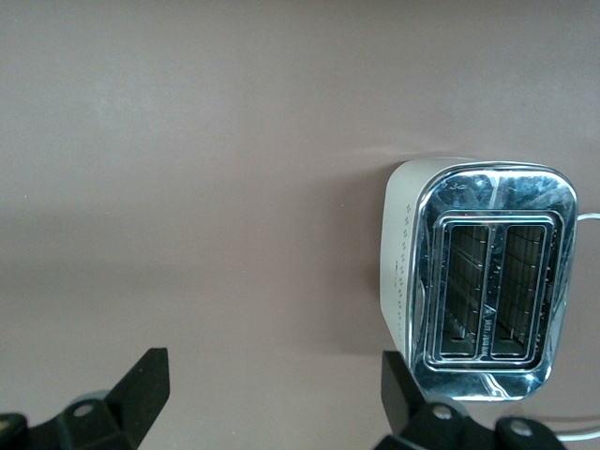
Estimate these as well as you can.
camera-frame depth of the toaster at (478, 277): 358 millimetres.
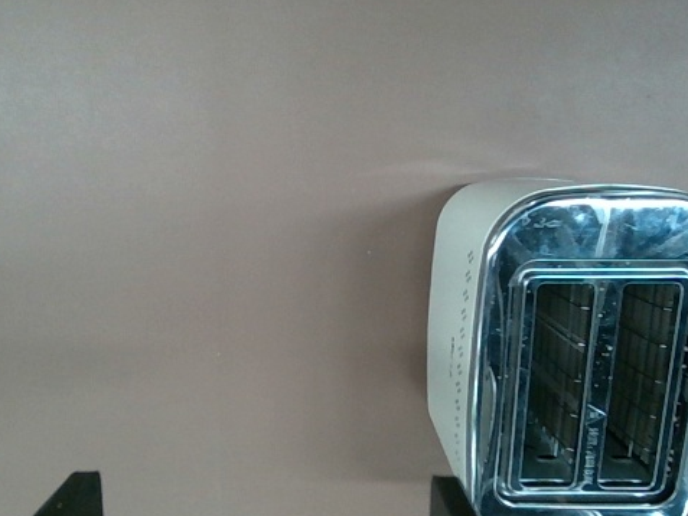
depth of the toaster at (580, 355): 364 millimetres.
